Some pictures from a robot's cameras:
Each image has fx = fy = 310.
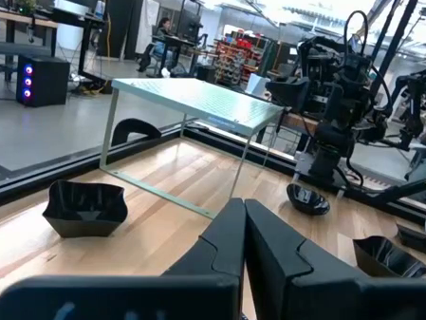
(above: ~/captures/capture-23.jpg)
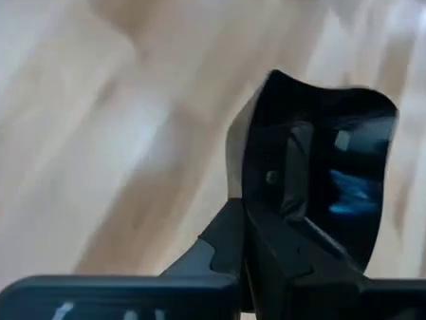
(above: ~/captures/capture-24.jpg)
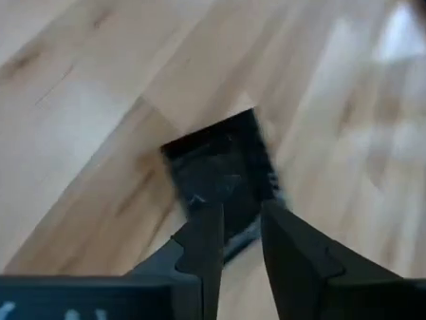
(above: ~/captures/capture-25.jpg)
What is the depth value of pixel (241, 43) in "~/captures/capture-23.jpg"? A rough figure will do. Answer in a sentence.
I'd say 4.2 m.
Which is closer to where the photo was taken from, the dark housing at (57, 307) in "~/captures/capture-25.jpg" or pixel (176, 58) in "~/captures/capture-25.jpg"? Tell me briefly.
the dark housing at (57, 307) in "~/captures/capture-25.jpg"
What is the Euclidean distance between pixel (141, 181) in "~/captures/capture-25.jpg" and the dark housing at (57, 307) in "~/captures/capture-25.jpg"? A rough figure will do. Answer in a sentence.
It comes to 0.1 m.
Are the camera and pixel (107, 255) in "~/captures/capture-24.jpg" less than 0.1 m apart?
no
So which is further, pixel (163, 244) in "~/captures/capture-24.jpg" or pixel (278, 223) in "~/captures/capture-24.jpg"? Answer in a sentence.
Pixel (163, 244) in "~/captures/capture-24.jpg" is more distant.
